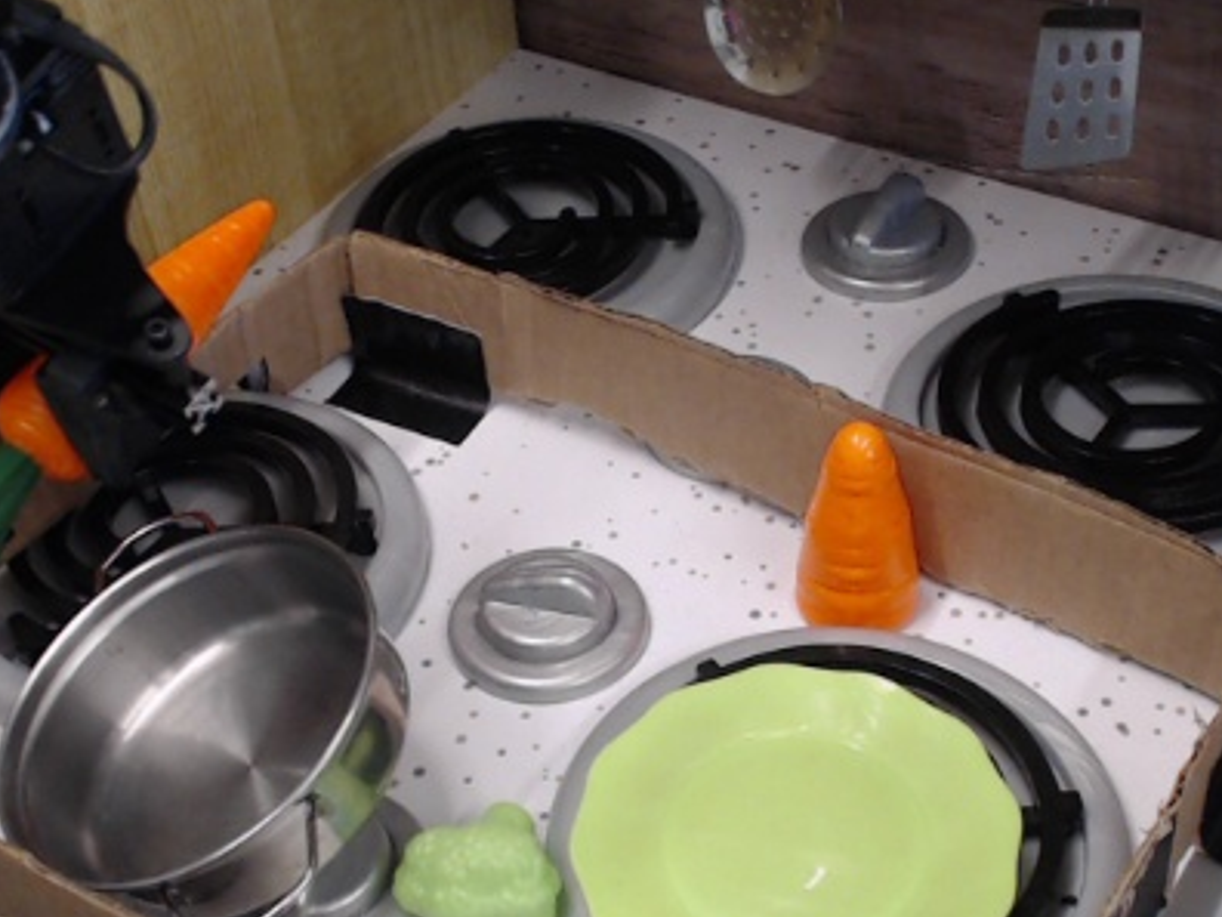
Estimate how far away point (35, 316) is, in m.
0.396
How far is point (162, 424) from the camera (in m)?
0.454
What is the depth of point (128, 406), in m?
0.421
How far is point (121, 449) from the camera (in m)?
0.429
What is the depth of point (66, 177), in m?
0.393
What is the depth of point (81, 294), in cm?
39.8
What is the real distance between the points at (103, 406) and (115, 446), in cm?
1.6
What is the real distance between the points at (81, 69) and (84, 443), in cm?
8.8
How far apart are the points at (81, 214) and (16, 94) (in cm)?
4.1
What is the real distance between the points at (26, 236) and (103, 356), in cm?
3.0
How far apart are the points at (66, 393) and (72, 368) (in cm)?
0.6
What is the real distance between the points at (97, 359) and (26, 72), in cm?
6.4
